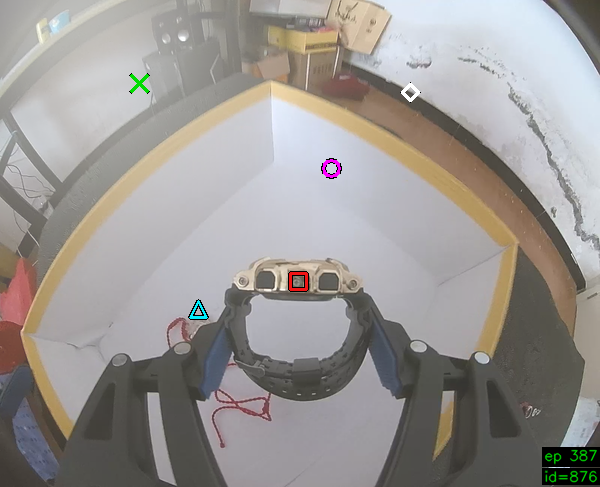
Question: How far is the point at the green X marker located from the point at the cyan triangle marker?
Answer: 120.6 cm

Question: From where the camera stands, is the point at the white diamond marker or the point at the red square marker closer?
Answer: the point at the red square marker

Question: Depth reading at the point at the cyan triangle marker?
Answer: 18.6 cm

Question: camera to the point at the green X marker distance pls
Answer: 69.1 cm

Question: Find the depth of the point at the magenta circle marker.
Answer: 20.3 cm

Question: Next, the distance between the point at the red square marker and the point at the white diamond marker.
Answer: 148.4 cm

